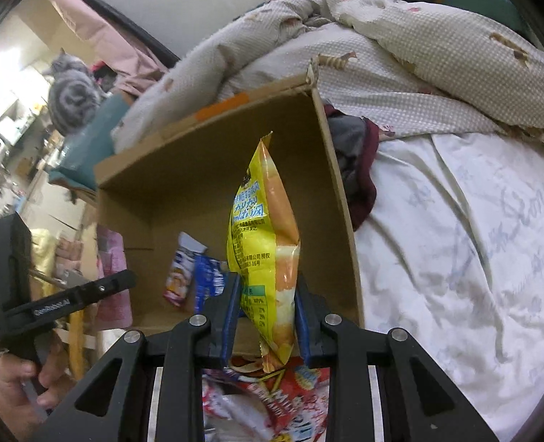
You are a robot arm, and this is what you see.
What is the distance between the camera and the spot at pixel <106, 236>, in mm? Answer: approximately 186 mm
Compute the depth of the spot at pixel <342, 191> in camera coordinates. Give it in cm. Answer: approximately 12.6 cm
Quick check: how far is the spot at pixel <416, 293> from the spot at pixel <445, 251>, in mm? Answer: approximately 51 mm
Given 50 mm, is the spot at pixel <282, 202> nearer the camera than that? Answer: no
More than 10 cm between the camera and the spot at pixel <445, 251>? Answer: yes
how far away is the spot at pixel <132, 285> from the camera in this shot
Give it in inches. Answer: approximately 7.0 in
